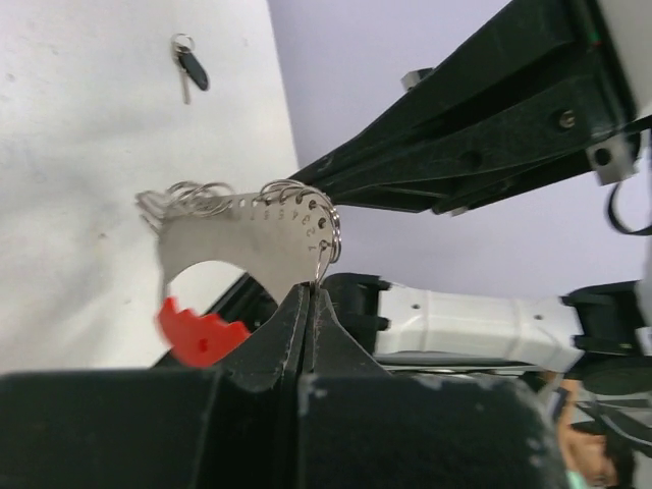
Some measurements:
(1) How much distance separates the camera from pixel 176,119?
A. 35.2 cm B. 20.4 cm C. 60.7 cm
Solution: A
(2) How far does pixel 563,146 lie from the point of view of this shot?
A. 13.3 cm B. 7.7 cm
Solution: A
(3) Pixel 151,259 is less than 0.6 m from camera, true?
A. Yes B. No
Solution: A
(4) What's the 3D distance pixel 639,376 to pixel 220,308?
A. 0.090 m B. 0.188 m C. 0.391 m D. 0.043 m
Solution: C
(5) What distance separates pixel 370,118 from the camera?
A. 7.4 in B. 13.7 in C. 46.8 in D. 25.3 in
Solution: D
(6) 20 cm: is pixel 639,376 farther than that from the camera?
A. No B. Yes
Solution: B
